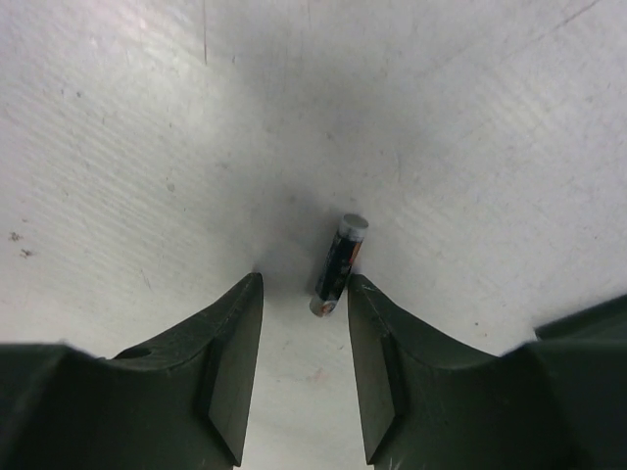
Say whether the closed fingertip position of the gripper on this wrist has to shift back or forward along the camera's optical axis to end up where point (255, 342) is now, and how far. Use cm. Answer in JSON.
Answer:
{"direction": "back", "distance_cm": 2.3}

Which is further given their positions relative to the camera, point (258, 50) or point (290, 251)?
point (290, 251)

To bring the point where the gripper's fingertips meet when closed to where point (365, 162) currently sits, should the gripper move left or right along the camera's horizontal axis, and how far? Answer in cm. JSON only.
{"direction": "right", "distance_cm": 2.0}

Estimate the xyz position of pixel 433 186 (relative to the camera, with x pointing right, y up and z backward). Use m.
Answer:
(0.040, 0.016, -0.128)

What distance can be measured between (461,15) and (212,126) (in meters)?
0.075

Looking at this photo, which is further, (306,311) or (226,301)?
(306,311)

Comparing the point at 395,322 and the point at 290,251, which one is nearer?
the point at 395,322

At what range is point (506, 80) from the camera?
0.109 metres

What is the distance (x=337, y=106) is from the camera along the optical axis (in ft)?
0.370

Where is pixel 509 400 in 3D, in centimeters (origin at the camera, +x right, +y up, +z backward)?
(1.9, -1.6, -3.7)

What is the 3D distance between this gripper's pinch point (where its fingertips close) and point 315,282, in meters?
0.005

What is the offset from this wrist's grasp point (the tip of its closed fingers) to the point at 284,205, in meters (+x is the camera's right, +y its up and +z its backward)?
(-0.006, 0.028, 0.018)

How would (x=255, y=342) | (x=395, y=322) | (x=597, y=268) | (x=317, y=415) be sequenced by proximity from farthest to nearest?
(x=317, y=415), (x=597, y=268), (x=255, y=342), (x=395, y=322)

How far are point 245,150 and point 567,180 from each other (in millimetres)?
106

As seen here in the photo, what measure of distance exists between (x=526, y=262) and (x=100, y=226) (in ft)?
0.517

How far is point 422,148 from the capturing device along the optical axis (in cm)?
12.0

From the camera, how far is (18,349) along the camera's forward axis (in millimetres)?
34

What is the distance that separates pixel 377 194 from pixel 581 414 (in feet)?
0.337

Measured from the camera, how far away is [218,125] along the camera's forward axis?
0.381 feet

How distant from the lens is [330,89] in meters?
0.110

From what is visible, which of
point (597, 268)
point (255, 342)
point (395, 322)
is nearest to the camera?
point (395, 322)

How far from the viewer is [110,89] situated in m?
0.110

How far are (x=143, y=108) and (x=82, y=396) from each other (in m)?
0.096

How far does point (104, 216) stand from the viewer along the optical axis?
0.439ft

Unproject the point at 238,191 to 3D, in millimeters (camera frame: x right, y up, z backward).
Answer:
(-24, 14, -128)

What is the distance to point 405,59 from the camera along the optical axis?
0.347 ft

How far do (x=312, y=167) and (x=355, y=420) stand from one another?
0.148m
